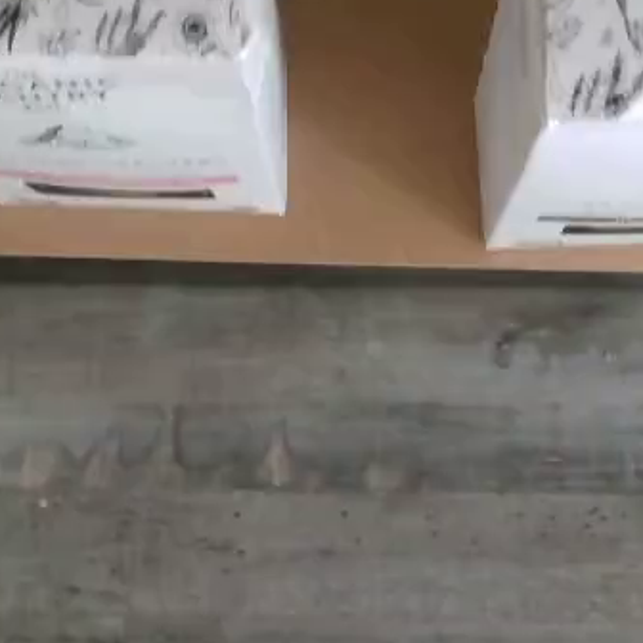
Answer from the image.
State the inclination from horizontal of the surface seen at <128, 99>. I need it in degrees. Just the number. 88
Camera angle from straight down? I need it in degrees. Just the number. 7
